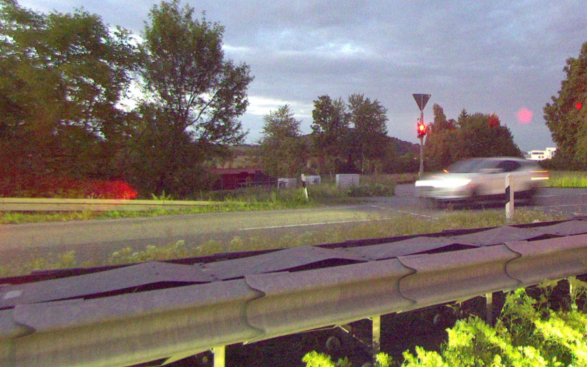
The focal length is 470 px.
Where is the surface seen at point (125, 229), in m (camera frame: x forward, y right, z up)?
(11.09, -3.62, -0.95)

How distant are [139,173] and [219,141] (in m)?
3.31

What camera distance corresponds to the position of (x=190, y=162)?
1809cm

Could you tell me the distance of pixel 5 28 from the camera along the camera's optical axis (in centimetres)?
1717

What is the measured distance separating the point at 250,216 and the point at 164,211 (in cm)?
274

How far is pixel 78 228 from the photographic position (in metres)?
11.5

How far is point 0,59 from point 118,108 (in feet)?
12.9

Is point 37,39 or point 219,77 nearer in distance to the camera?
point 37,39

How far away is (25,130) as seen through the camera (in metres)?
17.4

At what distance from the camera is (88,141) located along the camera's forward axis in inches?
680

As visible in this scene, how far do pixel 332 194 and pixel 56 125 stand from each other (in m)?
9.83

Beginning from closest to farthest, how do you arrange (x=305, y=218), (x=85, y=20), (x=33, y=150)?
(x=305, y=218) → (x=85, y=20) → (x=33, y=150)

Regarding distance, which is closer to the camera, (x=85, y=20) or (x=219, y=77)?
(x=85, y=20)

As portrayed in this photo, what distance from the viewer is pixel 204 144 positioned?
18151 mm

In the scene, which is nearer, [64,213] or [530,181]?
[64,213]

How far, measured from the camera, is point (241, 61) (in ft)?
56.4

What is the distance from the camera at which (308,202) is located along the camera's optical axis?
16.1 meters

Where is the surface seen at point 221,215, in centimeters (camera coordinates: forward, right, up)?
(1360, -194, -85)

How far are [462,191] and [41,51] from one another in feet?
46.8

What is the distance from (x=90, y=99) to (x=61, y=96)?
53.3 inches

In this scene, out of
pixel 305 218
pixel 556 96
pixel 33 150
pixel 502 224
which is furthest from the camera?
pixel 556 96

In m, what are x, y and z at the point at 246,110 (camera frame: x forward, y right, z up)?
(18.75, -1.80, 2.76)

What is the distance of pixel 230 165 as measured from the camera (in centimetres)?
7662
